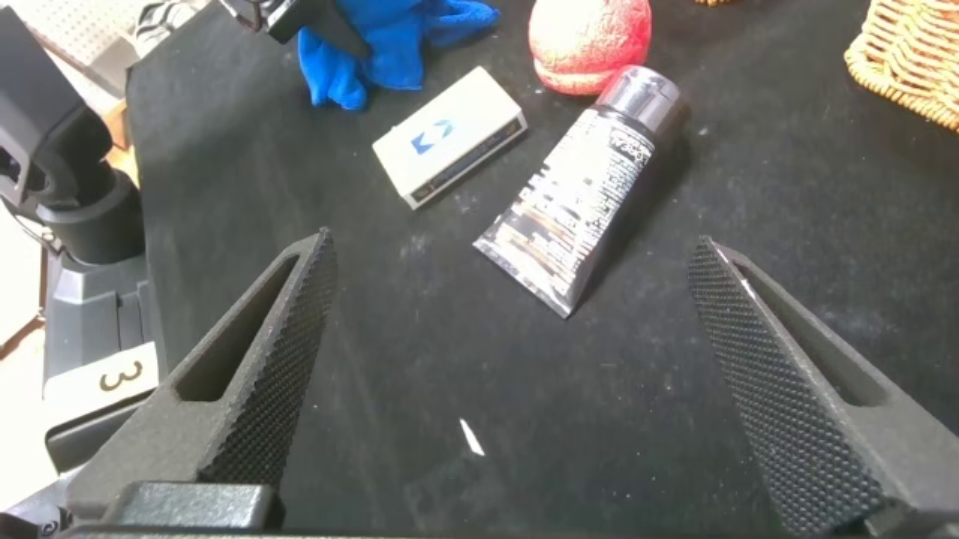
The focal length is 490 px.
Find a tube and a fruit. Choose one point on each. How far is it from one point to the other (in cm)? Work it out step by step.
Tube: at (586, 195), depth ≈ 25.3 cm
Fruit: at (588, 38), depth ≈ 27.1 cm
Offset across the image ≈ 9.1 cm
Depth offset = 27.1 - 25.3 = 1.8 cm
Straight-line distance = sqrt(offset across the image^2 + depth offset^2) = sqrt(9.1^2 + 1.8^2) = 9.3 cm
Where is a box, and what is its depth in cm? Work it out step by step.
Location: (450, 136)
Edges: (390, 181), (507, 94)
Size in the image = sqrt((507 - 390)^2 + (181 - 94)^2) = 146 px
True size ≈ 9.8 cm
Distance from the camera = focal length * true size / size in the image = 490 * 9.8 / 146 = 32.9 cm
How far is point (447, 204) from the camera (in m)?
0.326
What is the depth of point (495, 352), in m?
0.266
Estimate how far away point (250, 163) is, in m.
0.438
